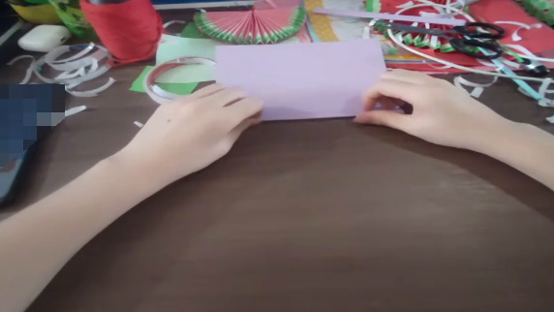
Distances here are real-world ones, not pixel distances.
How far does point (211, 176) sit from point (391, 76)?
186 millimetres

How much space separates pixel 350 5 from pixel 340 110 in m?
0.220

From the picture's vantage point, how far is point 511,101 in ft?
0.970

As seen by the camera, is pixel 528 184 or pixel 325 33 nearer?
pixel 528 184

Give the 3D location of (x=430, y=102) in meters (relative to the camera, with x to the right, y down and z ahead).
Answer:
(0.120, -0.055, 0.236)

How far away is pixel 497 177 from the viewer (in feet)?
0.846

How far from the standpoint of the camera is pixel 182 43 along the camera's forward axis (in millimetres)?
335

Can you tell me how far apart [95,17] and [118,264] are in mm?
274

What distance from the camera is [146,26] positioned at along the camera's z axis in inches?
11.29

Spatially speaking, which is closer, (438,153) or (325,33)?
(438,153)

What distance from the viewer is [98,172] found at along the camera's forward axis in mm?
214

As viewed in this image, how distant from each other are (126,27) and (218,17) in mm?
125

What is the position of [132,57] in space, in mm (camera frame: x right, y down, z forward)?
(-159, -141, 313)

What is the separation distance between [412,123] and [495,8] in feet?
0.913

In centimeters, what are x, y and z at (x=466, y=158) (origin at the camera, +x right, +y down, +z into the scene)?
(15.8, 0.1, 26.6)

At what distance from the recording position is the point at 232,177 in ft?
0.849

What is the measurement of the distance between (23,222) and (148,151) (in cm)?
8.3

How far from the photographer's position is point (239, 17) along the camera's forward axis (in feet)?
1.134

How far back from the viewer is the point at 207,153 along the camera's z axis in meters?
0.236

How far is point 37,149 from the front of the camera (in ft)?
0.894
